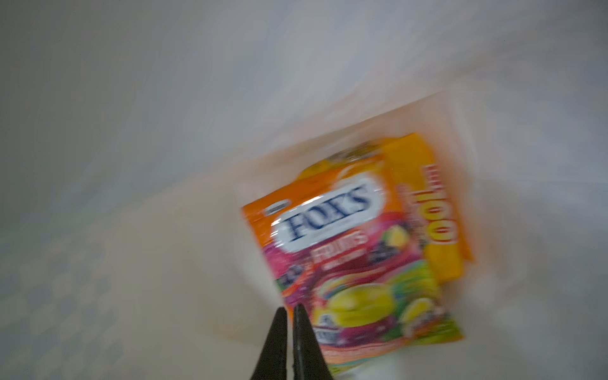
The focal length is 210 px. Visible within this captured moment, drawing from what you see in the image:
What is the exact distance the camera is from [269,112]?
24.5 cm

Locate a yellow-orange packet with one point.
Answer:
(434, 223)

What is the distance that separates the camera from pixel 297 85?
243 mm

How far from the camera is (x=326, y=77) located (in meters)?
0.240

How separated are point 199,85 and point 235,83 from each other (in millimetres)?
44

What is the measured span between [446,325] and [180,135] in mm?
316

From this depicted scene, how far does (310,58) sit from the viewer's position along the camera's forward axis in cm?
24.3

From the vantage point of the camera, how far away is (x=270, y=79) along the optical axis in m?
0.246

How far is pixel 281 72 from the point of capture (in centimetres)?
24.5

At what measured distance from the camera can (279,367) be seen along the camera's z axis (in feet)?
0.198

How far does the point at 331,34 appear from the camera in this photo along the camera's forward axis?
0.242 metres

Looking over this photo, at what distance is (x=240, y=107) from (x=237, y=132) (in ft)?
0.094

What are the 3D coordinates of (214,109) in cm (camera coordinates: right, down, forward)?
(-9.1, -9.0, 25.0)

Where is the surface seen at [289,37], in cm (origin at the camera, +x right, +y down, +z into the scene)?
(-0.2, -16.7, 24.7)
